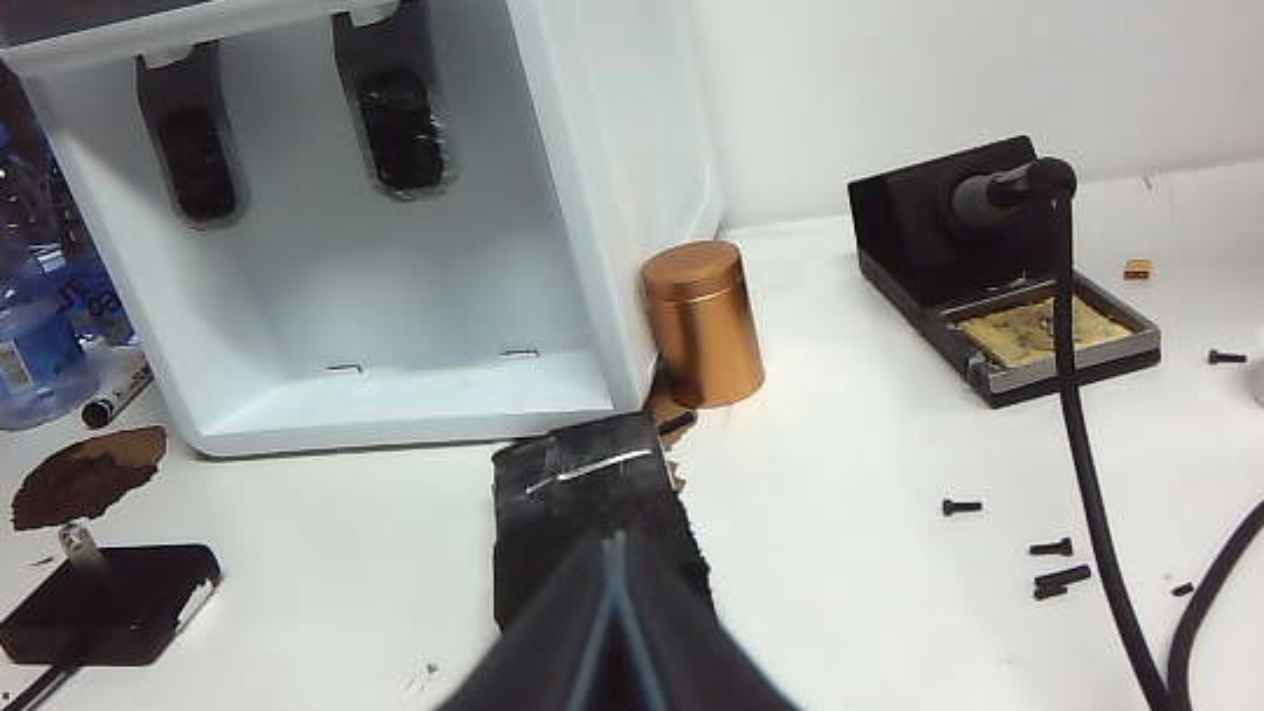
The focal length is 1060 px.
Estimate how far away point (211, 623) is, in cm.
42.1
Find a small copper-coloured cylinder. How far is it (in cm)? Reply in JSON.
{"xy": [691, 279], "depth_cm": 45.4}
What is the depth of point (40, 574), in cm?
48.7
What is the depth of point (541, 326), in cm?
51.3
